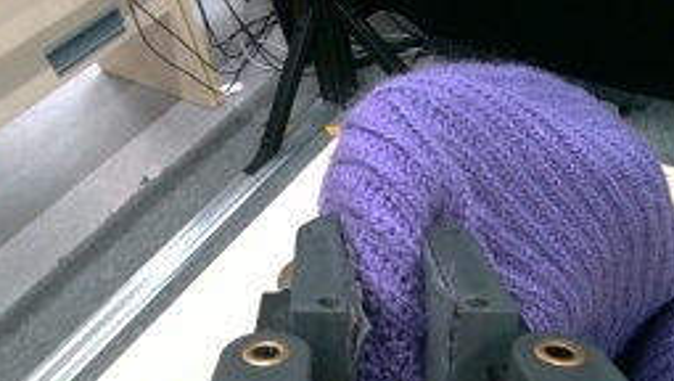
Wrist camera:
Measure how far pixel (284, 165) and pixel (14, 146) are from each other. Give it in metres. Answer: 0.88 meters
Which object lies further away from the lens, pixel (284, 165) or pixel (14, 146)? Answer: Pixel (14, 146), it's more distant.
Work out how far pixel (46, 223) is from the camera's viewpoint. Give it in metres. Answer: Somewhere near 1.45 meters.
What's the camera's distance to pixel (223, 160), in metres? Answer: I'd estimate 1.52 meters.
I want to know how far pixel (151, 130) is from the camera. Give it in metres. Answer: Roughly 1.65 meters from the viewpoint.
